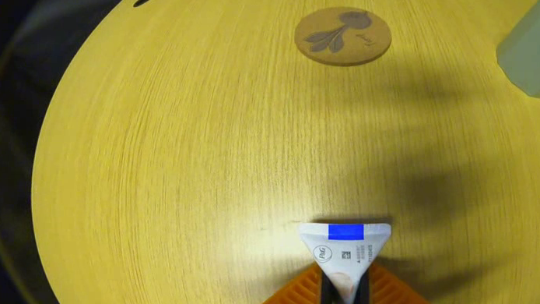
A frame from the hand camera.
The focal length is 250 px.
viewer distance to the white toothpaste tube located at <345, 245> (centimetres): 10.6
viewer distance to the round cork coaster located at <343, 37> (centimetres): 17.3
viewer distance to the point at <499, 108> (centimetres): 12.8
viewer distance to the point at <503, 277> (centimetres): 9.0
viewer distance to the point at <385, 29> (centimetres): 16.8
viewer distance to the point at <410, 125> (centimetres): 14.2
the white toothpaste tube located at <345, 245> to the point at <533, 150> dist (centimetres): 17.3
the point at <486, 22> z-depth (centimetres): 15.4
